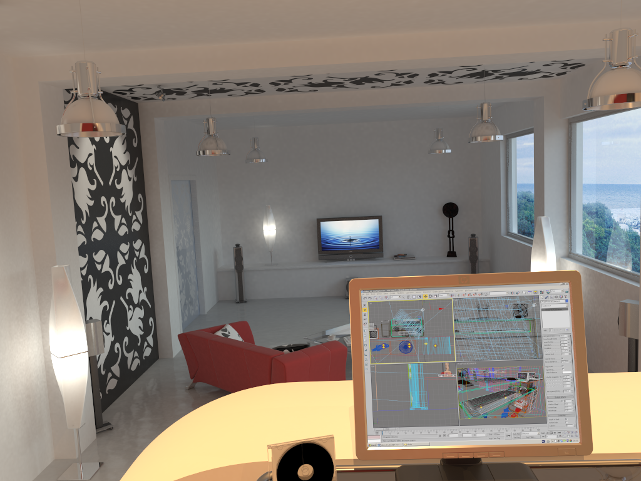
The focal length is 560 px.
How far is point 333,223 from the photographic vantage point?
11514 mm

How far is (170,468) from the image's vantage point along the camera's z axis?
1.40m

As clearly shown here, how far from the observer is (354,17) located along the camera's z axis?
3.90 meters

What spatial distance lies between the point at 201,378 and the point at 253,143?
4241 millimetres

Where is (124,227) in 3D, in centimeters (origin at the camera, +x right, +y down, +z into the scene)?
(-239, -16, 677)

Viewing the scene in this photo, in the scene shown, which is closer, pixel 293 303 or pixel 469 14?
pixel 469 14

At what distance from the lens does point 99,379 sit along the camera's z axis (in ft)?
19.4

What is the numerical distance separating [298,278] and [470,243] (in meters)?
3.48

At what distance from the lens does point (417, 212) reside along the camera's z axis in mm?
11644

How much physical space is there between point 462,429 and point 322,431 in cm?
45

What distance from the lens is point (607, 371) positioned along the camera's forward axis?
241 inches

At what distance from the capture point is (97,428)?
216 inches

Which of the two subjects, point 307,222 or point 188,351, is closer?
point 188,351

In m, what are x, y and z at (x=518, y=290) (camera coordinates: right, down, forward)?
(0.39, 0.10, 1.10)

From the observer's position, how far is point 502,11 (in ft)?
12.9

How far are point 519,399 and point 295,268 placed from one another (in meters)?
10.2

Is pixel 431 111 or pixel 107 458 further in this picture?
pixel 431 111

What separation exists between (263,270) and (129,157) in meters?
4.78

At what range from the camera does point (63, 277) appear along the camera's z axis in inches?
177

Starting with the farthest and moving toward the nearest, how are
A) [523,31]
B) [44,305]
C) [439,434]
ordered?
[44,305], [523,31], [439,434]

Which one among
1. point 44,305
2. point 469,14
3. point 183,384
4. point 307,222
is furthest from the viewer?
point 307,222

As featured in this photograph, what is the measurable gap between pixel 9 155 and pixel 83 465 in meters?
2.71

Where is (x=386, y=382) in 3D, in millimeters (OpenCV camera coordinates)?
(131, 283, 1103)
